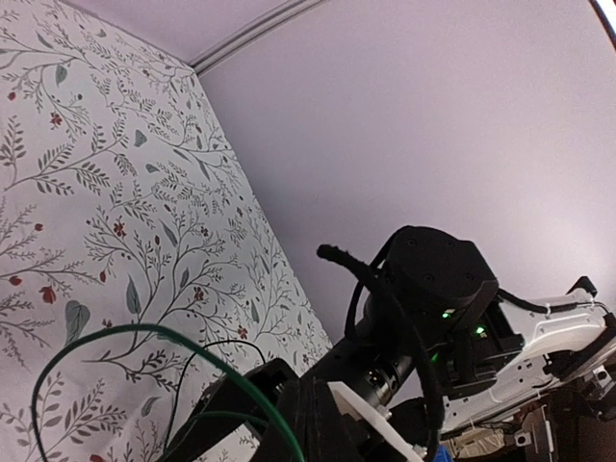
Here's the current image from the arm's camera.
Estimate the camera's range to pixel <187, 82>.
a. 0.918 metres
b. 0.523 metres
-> b.
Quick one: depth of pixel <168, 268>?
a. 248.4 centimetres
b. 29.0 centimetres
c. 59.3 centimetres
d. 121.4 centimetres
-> b.
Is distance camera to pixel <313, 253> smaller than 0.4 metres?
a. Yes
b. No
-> b.
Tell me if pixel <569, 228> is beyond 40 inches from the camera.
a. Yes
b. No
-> b.
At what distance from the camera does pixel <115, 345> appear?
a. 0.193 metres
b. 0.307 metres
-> a.
